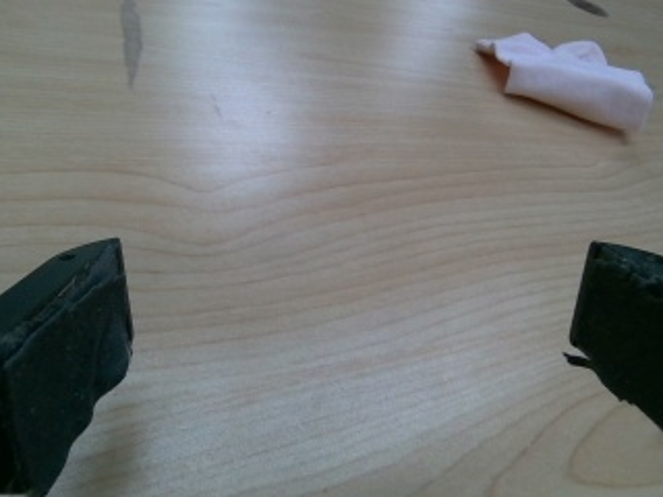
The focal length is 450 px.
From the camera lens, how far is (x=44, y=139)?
0.503 feet

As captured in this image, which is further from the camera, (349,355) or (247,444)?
(349,355)

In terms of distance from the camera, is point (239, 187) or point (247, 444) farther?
point (239, 187)

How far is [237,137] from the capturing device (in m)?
0.185

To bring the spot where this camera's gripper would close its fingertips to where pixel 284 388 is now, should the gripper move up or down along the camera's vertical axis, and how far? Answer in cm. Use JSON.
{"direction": "down", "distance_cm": 3.6}

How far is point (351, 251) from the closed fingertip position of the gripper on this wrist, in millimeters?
49

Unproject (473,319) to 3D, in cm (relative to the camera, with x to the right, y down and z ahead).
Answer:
(4.8, 2.4, 15.6)

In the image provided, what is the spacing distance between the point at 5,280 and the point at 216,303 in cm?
5.7

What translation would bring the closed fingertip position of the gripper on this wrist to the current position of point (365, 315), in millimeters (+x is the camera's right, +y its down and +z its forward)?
(8, 19, 32)

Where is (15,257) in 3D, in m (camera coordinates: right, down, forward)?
(-0.090, 0.003, 0.122)

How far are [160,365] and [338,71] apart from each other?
19.0 cm

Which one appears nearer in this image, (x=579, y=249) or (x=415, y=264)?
(x=415, y=264)

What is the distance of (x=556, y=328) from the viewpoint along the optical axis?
0.539ft

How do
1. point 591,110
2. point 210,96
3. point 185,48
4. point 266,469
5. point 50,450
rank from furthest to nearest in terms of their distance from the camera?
point 591,110 > point 185,48 > point 210,96 > point 266,469 > point 50,450

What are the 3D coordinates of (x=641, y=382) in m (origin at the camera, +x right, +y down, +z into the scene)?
(0.052, 0.022, 0.078)

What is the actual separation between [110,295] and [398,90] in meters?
0.214

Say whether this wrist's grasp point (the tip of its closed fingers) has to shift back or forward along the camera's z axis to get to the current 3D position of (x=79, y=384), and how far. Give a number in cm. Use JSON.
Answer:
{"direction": "back", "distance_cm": 4.3}

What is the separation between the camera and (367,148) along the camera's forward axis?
0.674ft

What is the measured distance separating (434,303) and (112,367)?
107 millimetres

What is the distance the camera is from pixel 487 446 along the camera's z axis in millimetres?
126

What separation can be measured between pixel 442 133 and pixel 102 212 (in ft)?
0.547

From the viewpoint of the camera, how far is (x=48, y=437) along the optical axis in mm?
61

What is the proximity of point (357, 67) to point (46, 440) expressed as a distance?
0.242m

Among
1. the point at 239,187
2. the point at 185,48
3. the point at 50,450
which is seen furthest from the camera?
the point at 185,48

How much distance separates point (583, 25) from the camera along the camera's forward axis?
0.446 meters

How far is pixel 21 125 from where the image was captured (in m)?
0.155

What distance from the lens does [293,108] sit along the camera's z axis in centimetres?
21.0
